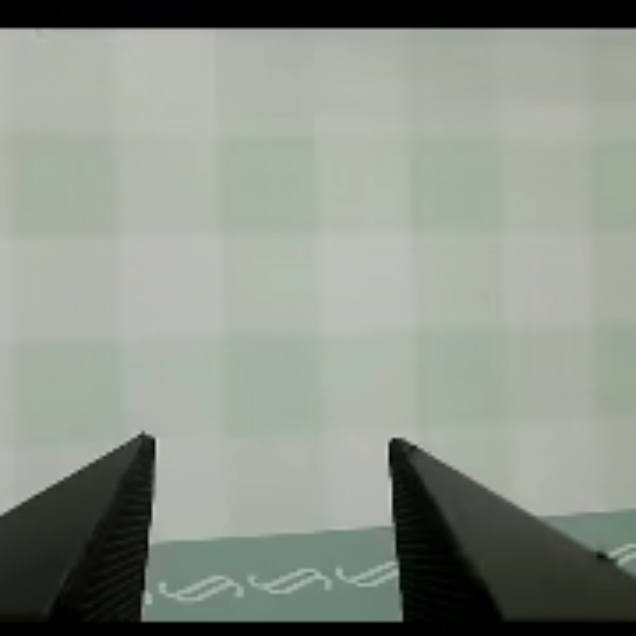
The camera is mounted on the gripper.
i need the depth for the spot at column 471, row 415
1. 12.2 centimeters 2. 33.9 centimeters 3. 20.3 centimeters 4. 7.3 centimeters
2

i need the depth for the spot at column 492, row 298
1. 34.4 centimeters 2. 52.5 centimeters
1

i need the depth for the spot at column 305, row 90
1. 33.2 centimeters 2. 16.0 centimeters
1

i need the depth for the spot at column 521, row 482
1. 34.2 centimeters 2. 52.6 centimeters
1

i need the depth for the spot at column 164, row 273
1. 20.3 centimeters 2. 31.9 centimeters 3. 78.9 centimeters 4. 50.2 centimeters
2

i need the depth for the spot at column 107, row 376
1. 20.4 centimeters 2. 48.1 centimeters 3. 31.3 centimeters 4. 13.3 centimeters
3

